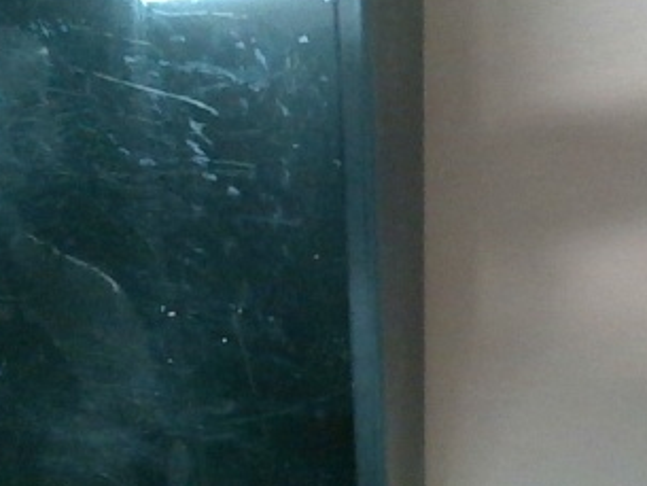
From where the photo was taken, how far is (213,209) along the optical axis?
0.23 meters

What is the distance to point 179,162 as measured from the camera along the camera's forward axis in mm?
224

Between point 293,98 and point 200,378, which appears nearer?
point 293,98

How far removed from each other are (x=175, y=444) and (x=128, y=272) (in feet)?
0.17

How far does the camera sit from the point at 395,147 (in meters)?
0.13

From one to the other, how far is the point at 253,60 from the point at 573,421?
129 millimetres

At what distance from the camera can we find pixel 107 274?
238mm

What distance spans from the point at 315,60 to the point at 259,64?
1.4cm

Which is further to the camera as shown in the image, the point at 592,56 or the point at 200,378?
the point at 200,378

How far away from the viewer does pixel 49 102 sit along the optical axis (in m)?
0.23

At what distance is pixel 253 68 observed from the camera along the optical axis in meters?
0.21

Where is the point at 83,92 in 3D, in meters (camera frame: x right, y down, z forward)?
(-0.061, -0.039, 0.225)

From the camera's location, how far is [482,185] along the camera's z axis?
210 millimetres

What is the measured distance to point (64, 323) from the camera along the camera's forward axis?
245mm

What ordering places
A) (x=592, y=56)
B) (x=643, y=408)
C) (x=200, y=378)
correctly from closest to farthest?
(x=592, y=56), (x=643, y=408), (x=200, y=378)

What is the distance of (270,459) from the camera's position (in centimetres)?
24.0

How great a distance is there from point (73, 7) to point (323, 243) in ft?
0.28

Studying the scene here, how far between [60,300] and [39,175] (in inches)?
1.40

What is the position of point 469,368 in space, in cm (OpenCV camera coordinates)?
(4.1, 3.5, 22.4)

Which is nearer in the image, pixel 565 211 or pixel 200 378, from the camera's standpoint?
pixel 565 211

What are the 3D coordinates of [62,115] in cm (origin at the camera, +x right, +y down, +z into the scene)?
(-6.8, -3.3, 22.8)

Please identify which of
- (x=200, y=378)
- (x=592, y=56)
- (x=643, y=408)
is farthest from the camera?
(x=200, y=378)

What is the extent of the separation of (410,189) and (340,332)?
0.08m
